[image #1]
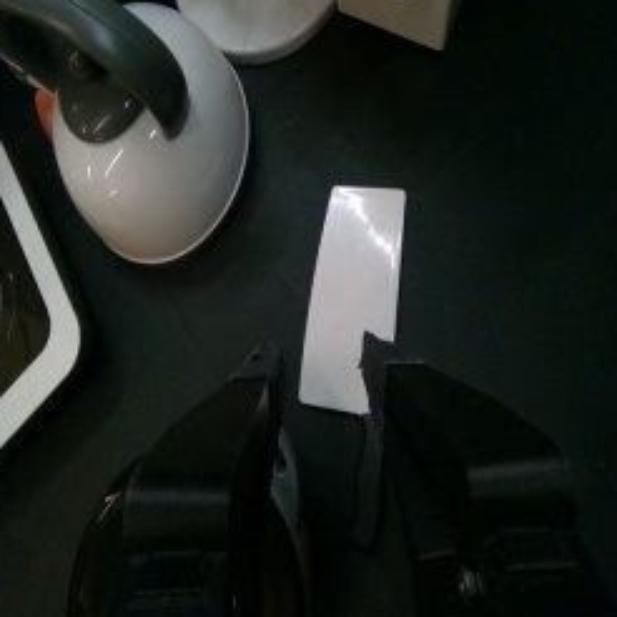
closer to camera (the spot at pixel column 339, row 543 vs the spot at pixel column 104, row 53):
the spot at pixel column 104, row 53
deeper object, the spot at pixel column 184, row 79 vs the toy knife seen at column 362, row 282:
the toy knife seen at column 362, row 282
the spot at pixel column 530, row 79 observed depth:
23.3 cm
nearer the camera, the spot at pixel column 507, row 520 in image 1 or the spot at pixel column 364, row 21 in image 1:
the spot at pixel column 507, row 520 in image 1
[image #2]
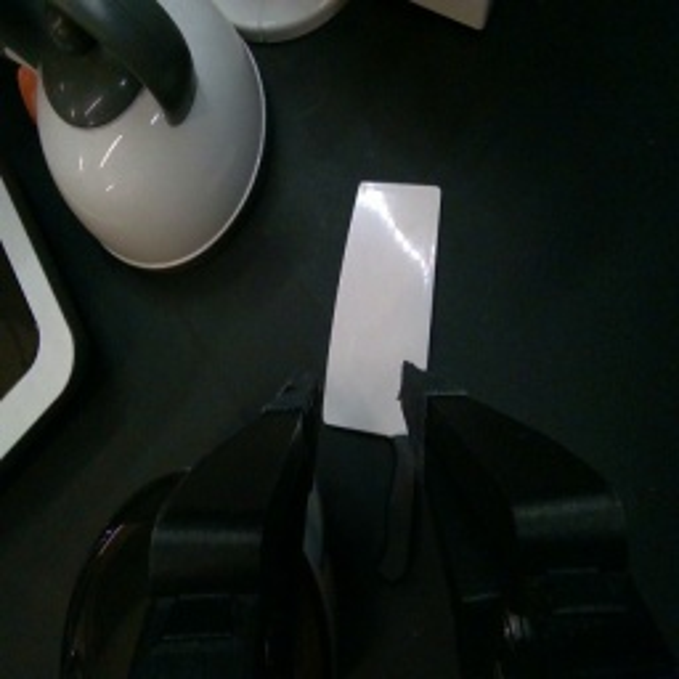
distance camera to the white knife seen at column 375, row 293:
21.9 cm
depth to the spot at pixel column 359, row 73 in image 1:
25.2 cm
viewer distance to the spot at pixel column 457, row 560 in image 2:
10.6 cm
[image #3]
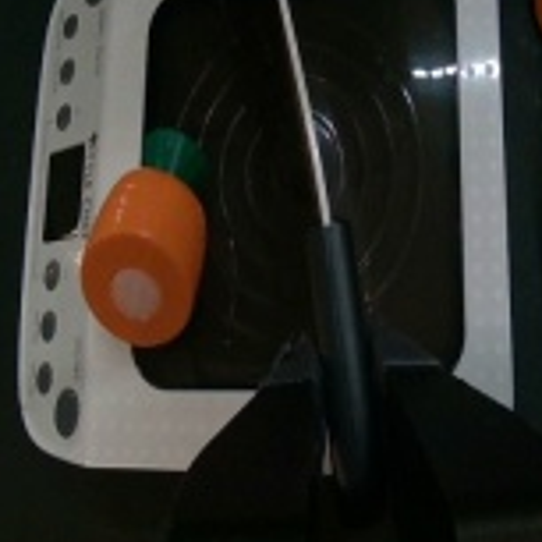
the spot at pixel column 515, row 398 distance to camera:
18.6 cm
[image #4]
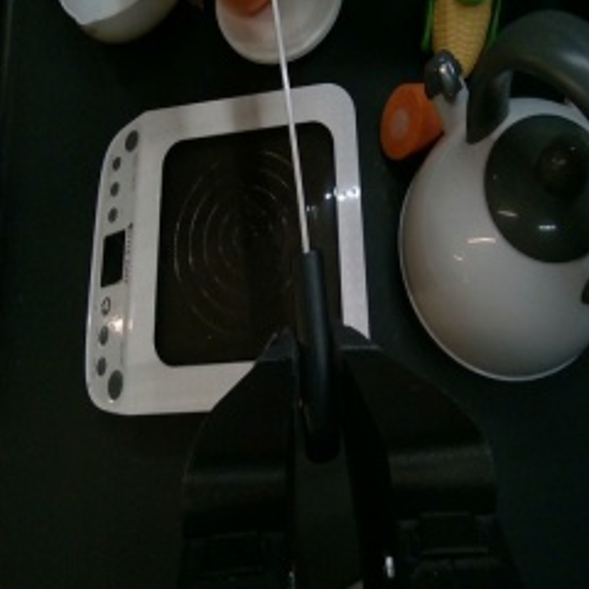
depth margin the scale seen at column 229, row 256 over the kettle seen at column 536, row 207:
7.6 cm
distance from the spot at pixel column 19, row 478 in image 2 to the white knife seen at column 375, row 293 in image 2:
21.8 cm
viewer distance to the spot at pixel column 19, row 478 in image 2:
23.7 cm
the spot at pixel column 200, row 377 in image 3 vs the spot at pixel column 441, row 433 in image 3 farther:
the spot at pixel column 200, row 377 in image 3
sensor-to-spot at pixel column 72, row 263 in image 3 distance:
22.3 cm
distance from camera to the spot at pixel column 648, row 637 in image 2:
6.4 cm
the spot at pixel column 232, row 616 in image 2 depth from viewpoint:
6.9 cm
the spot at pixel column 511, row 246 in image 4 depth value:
17.7 cm
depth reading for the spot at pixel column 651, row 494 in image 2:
19.2 cm
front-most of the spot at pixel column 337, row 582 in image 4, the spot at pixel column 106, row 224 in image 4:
the spot at pixel column 337, row 582 in image 4
